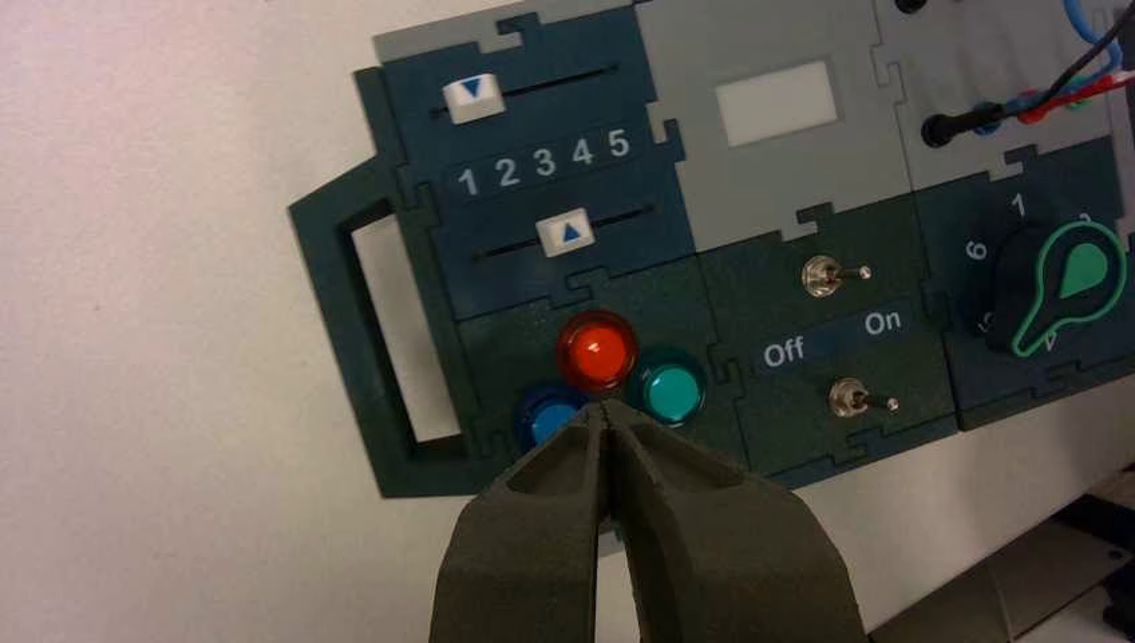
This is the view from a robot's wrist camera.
### teleop here, will the red button at pixel (598, 352) fit between the pads at 20 mm open? Return a boolean.
false

### Camera distance of the green knob? Measure in millimetres. Digits only.
233

### How far does the camera sit from the red button at pixel (598, 352)? Measure in millimetres. Digits only.
220

### How far off is the teal button at pixel (668, 391) from whoever took this picture? Measure in millimetres. Digits only.
225

### Could you tell me how far apart the red button at pixel (598, 352) and the teal button at pixel (668, 391) really are? Measure in millimetres. Digits only.
32

